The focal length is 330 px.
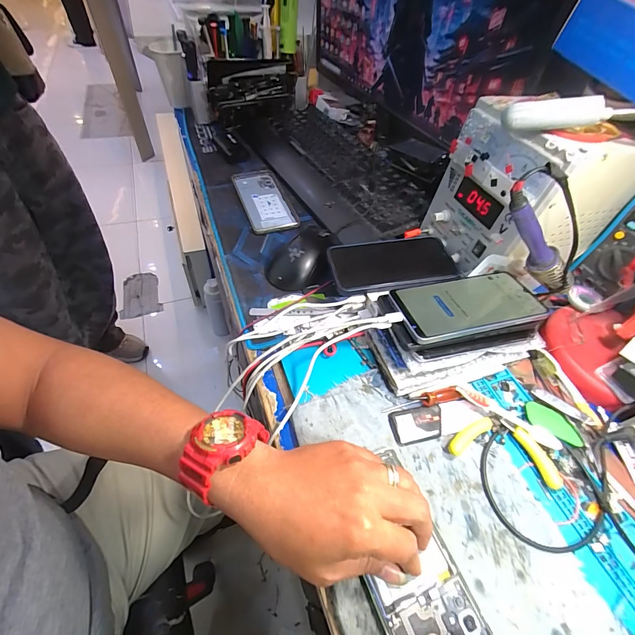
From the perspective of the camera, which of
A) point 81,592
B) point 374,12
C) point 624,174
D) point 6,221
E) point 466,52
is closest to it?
point 81,592

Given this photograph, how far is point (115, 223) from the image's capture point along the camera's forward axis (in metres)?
1.852

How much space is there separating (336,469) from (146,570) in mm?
402

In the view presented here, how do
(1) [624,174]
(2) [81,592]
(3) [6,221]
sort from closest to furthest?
(2) [81,592]
(1) [624,174]
(3) [6,221]

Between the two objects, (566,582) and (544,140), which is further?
(544,140)

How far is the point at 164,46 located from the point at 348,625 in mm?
999

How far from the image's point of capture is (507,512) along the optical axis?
0.989 ft

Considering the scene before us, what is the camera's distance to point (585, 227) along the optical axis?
1.371ft

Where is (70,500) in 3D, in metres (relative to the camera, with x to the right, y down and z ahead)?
(-0.284, 0.210, 0.378)

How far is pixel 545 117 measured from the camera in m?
0.309

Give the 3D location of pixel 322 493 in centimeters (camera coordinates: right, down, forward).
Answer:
(0.3, 12.3, 23.5)

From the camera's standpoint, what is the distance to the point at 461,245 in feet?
1.478

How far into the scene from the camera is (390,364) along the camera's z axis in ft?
1.209

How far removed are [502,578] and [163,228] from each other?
1971 millimetres

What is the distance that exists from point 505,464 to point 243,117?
760 mm

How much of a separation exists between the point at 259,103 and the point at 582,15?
0.552 metres

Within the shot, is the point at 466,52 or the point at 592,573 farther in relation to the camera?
the point at 466,52

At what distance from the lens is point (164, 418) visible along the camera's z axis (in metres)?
0.278

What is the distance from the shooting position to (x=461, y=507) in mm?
303

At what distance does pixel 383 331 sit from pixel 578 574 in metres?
0.259

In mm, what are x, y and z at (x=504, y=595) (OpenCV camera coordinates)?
(146, 219, 266)

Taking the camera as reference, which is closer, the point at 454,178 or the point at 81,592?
the point at 81,592

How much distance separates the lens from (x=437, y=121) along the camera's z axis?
0.583 metres
